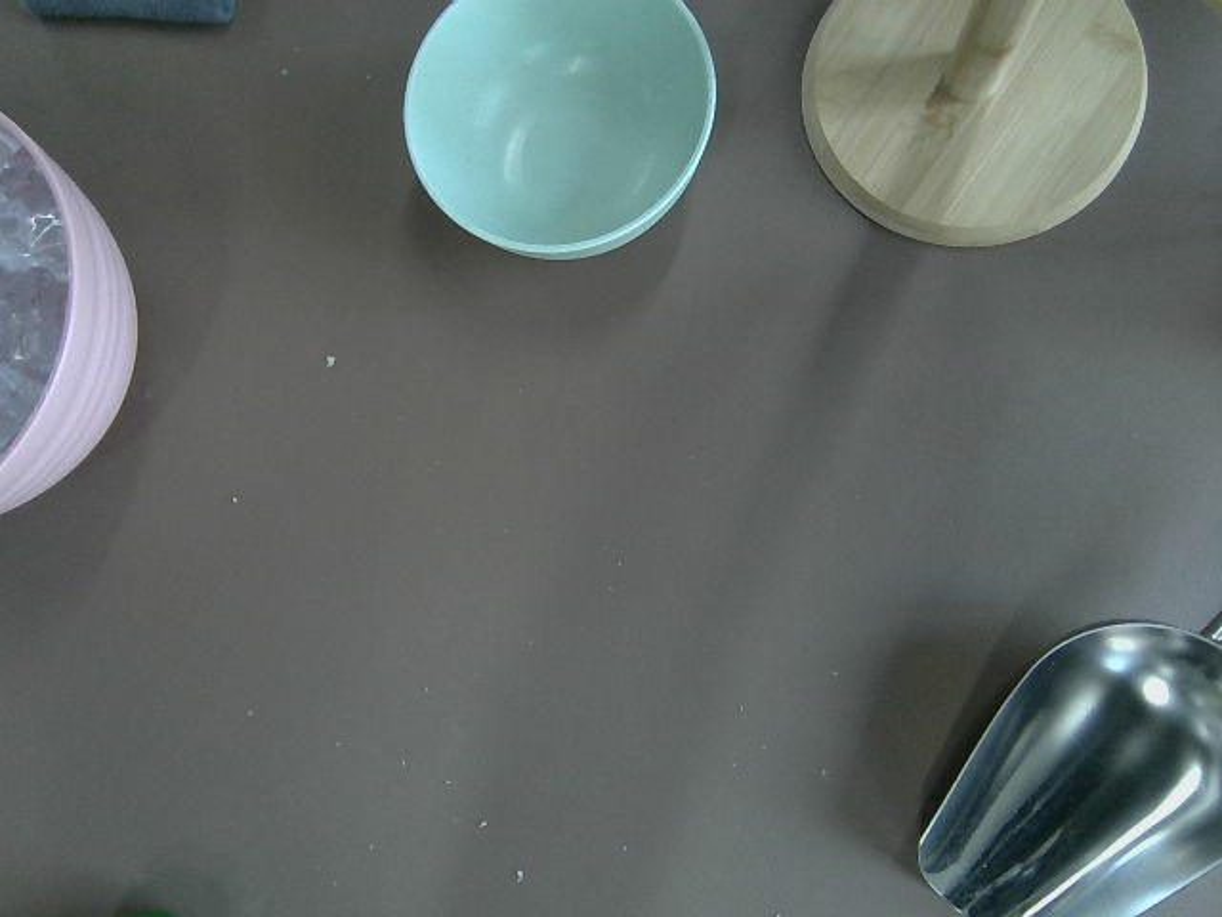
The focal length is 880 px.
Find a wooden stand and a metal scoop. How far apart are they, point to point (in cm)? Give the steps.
Wooden stand: pixel (969, 123), depth: about 39.5 cm
Metal scoop: pixel (1083, 803), depth: about 34.5 cm
Difference in the image plane: about 28.6 cm
Depth difference = 39.5 - 34.5 = 5.0 cm
Straight-line distance = sqrt(difference in the image plane^2 + depth difference^2) = sqrt(28.6^2 + 5.0^2) = 29.0 cm
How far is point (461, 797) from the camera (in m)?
0.399
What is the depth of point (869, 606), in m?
0.386
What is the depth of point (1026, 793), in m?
0.349
